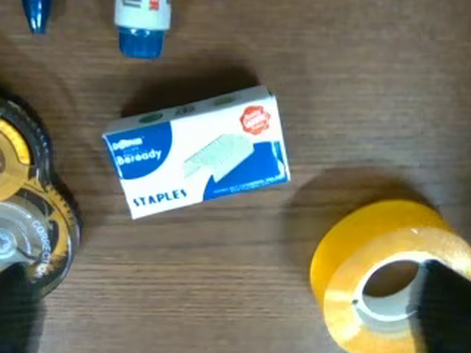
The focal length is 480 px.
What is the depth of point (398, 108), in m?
0.163
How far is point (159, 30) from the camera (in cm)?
13.7
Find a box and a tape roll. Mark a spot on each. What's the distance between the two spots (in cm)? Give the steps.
Box: pixel (196, 152), depth ≈ 14.5 cm
Tape roll: pixel (393, 233), depth ≈ 15.5 cm
Offset in the image plane ≈ 6.9 cm
Depth offset = 15.5 − 14.5 = 1.0 cm
Straight-line distance = √(offset in the image plane² + depth offset²) = √(6.9² + 1.0²) = 7.0 cm
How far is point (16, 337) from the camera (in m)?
0.085
